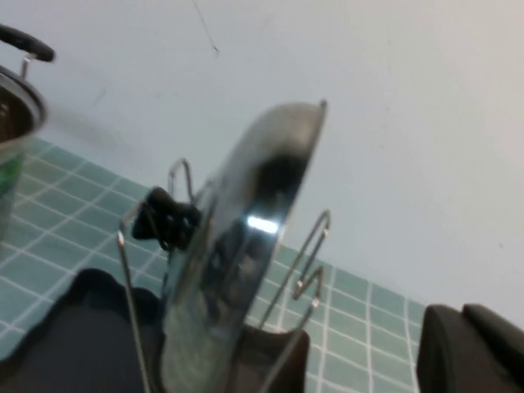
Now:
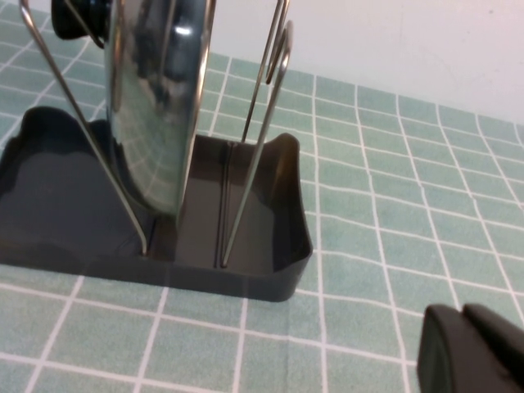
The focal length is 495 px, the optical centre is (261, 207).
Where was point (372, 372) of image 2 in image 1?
out of view
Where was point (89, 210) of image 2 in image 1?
[111, 374]
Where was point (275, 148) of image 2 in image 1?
[288, 338]
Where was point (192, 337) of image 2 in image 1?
out of view
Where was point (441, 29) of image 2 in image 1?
[451, 249]
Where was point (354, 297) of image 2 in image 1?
out of view
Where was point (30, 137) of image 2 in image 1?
[76, 292]
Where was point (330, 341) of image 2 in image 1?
out of view
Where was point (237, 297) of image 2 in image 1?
out of view
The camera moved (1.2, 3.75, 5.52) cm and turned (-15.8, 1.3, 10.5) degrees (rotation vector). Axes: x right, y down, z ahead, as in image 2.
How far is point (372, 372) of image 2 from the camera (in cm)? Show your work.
Match in image 1: out of view, so can't triangulate
Depth ≈ 30.7 cm
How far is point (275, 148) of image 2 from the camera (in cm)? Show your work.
Match in image 1: (288, 338)
Lens distortion: small
Without the rotation = (288, 338) rotated by (15.8, -1.3, -10.5) degrees = (286, 193)
Parallax in y = 193 − 148 = 45 px
Pixels from centre = 193 − 207 = -14 px
Depth = (focal length × move down − pixels from centre × move ahead) ÷ parallax = (495 × 3.75 − (-14) × 5.52) ÷ 45 = (1856.25 − (-77.28)) ÷ 45 = 1933.53 ÷ 45 = 43.0 cm
